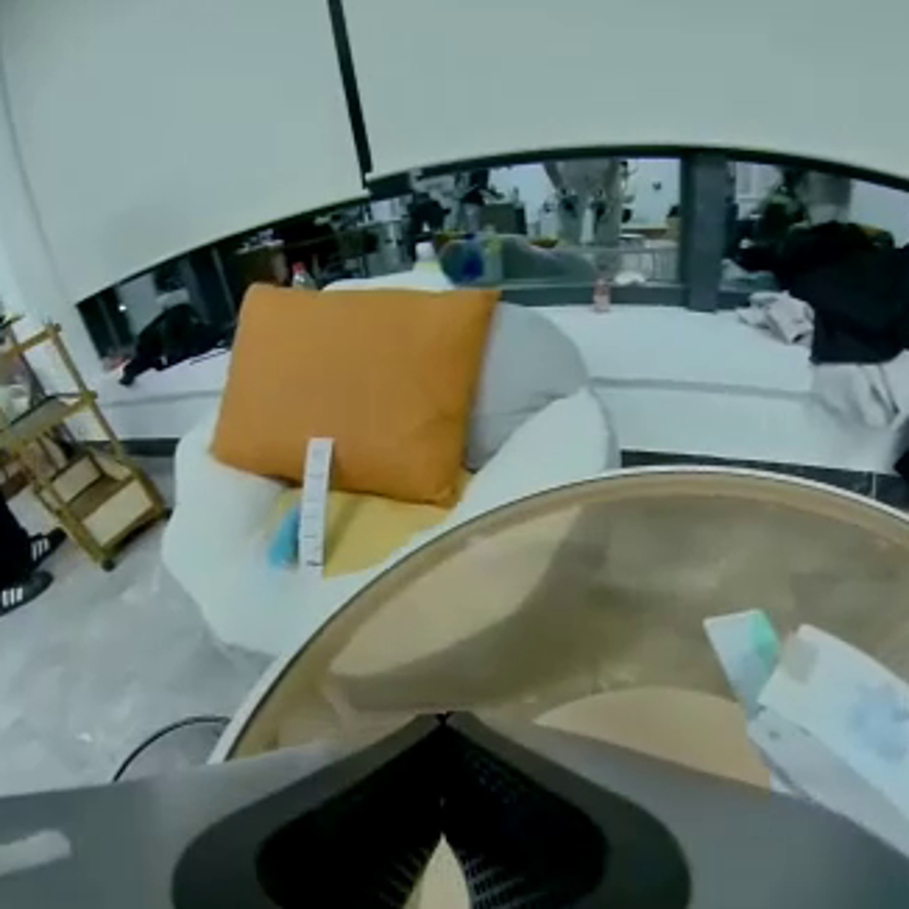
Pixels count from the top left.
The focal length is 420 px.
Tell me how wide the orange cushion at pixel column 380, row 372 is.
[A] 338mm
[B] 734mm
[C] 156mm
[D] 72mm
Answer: [A]
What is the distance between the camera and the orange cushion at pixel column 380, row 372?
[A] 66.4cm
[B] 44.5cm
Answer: [A]
